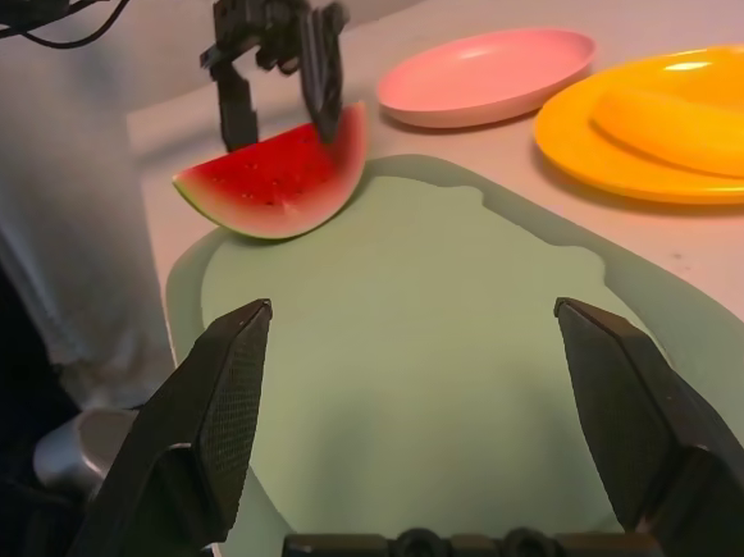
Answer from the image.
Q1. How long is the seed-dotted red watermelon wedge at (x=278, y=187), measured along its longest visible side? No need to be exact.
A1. Taking its longest dimension, the seed-dotted red watermelon wedge at (x=278, y=187) measures about 11 centimeters.

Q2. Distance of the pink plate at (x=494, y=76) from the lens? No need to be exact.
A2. In this image, the depth of the pink plate at (x=494, y=76) is roughly 44 centimeters.

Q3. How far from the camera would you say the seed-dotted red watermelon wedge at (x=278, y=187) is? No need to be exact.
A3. The distance between the camera and the seed-dotted red watermelon wedge at (x=278, y=187) comes out to 32 centimeters.

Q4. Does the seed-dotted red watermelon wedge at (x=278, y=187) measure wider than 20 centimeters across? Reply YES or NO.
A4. NO

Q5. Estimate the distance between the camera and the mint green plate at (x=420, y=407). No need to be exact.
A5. The mint green plate at (x=420, y=407) appears at a camera distance of 21 centimeters.

